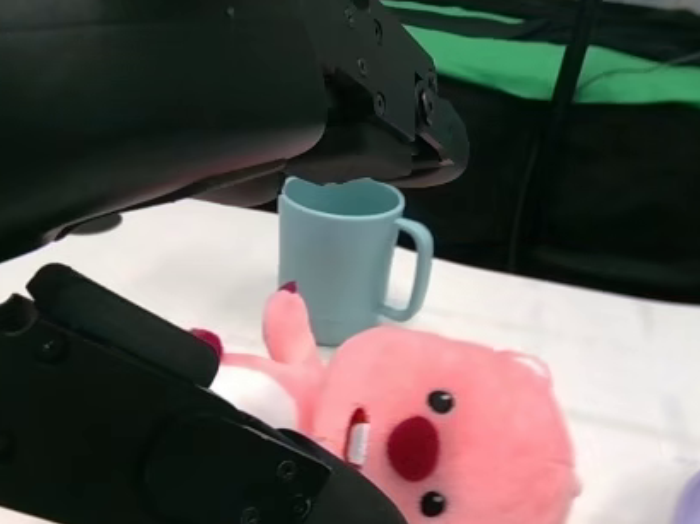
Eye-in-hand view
the surface at (364, 407) range from camera:
0.256 m.
the surface at (364, 407) / the surface at (572, 87) distance:
0.672 m.
farther-by the surface at (598, 275) vs the surface at (632, 325):
0.348 m.
farthest of the surface at (572, 87) and the surface at (99, 468):
The surface at (572, 87).
distance from the surface at (598, 275) to the surface at (632, 325):
0.363 m.
estimated 3D distance, the surface at (448, 285) to the surface at (256, 226):
0.180 m.
camera-to-surface at (448, 285) distance:
0.546 m.
depth of the surface at (256, 226):
0.608 m.
